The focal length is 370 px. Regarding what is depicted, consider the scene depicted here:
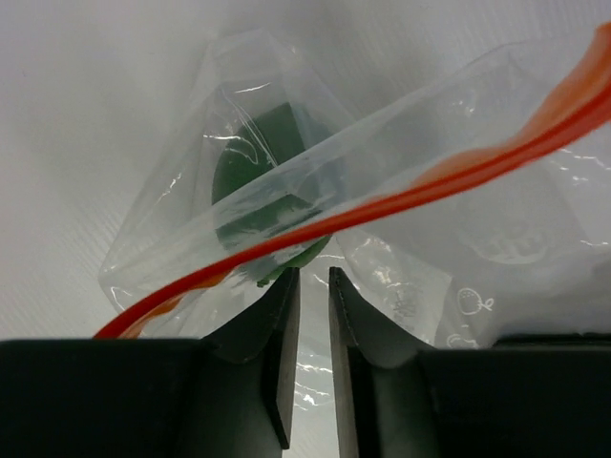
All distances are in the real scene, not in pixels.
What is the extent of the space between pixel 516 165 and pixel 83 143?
0.858 feet

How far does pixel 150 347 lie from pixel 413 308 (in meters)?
0.243

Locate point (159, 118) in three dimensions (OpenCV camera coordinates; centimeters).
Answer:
(-8.4, -6.2, 20.8)

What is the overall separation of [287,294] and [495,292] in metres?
0.202

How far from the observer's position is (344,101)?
215mm

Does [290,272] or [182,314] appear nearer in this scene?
[290,272]

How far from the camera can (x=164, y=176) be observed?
217 mm

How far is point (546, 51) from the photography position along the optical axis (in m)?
0.218

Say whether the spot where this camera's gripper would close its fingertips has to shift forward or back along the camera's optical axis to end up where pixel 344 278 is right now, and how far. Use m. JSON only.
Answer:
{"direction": "back", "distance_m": 0.019}

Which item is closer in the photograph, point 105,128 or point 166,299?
point 105,128

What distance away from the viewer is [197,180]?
21.9cm

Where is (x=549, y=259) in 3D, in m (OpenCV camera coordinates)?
(0.167, 0.021, 0.258)

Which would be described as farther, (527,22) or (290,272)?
(527,22)

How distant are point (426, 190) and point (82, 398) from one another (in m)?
0.228

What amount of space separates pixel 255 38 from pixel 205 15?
0.091 ft

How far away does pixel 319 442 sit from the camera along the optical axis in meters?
0.284

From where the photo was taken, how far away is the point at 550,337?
268 mm

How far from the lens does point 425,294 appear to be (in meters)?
0.256

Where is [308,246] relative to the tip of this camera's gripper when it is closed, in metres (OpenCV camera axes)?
(-0.002, -0.010, 0.059)

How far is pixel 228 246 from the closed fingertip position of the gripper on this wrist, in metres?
0.091

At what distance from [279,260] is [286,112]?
0.276ft

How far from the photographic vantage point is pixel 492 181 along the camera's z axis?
0.240 meters

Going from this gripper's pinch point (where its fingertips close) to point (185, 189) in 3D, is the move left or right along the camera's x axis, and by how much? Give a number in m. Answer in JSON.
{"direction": "left", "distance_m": 0.075}

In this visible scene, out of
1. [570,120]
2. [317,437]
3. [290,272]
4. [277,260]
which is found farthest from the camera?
[317,437]

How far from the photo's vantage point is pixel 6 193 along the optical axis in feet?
0.692

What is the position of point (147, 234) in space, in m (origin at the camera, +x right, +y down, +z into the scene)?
(-0.099, 0.003, 0.225)

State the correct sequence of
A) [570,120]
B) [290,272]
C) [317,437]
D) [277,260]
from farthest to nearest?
[317,437] > [570,120] > [277,260] > [290,272]
